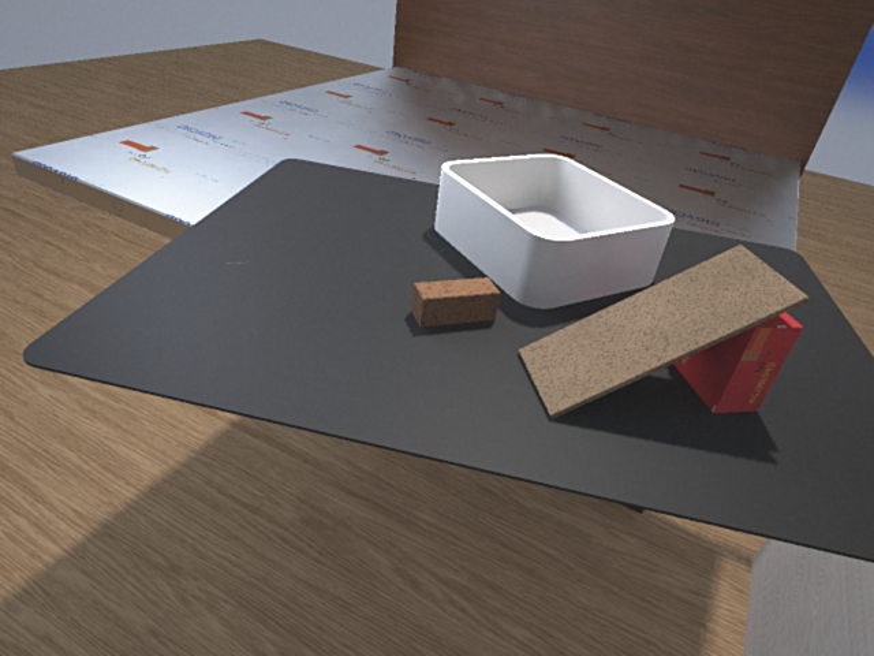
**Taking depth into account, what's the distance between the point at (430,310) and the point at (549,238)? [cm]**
11 cm

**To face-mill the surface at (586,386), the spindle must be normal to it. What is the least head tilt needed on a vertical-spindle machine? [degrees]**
31°

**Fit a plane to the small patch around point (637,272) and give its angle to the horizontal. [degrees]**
90°

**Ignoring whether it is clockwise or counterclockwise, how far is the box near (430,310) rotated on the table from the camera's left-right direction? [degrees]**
19°

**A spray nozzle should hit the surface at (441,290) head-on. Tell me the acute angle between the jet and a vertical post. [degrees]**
1°

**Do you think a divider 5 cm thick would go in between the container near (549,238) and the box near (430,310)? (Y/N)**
N

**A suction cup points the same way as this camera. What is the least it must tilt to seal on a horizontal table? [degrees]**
56°

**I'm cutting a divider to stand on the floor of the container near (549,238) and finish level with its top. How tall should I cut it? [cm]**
6 cm

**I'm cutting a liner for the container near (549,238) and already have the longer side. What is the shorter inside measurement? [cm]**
15 cm

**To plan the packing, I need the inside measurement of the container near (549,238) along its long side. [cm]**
17 cm

